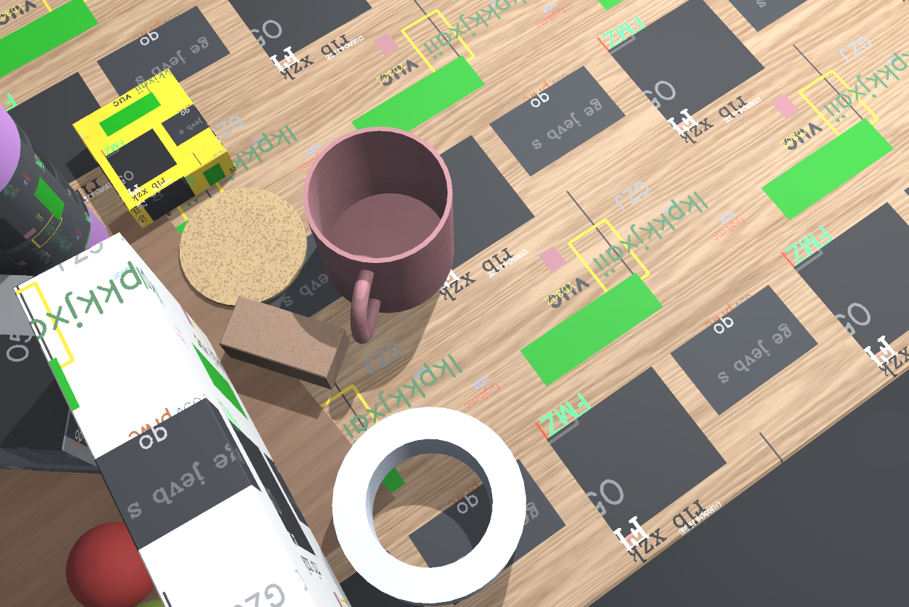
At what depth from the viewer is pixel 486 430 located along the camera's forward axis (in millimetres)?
604

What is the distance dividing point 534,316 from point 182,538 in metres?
0.306

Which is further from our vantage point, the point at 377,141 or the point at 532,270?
the point at 532,270

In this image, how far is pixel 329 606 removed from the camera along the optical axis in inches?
19.61

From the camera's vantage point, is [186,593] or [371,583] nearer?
[186,593]

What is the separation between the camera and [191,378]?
0.477 metres

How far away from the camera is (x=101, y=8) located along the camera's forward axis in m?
0.764

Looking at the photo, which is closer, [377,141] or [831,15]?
[377,141]

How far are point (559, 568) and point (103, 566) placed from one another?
0.904 ft

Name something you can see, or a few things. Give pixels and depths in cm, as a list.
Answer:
- box (285, 342): 64.0 cm
- mug (381, 217): 70.0 cm

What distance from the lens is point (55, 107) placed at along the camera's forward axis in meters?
0.736

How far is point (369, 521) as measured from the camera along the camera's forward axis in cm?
60.3

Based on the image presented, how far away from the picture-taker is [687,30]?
753mm

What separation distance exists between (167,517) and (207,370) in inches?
4.54

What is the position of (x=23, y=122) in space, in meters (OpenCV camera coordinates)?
(-0.318, -0.134, 0.732)

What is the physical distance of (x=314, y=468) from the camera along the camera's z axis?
25.42 inches

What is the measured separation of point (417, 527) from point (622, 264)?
229 millimetres

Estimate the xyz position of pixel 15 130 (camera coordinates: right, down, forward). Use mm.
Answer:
(-245, -97, 554)
